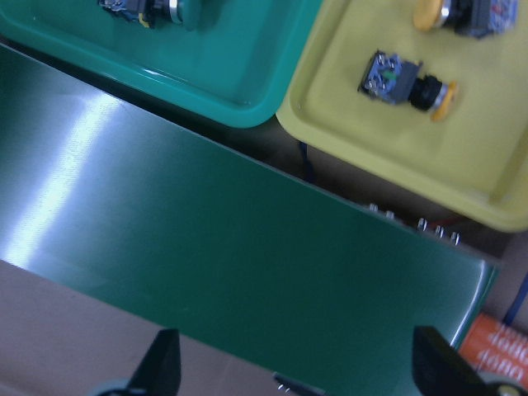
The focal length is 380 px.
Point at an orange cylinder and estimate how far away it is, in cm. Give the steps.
Position in the image: (493, 348)
Endpoints: (491, 372), (512, 330)
Apparent size = sqrt((512 - 491)**2 + (372 - 330)**2) = 47 px
Physical size ~ 4.3 cm
Depth = focal length * physical size / apparent size = 380 * 4.3 / 47 = 34.8 cm
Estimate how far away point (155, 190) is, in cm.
28.3
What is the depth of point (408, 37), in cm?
34.4
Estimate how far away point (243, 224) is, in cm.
28.6
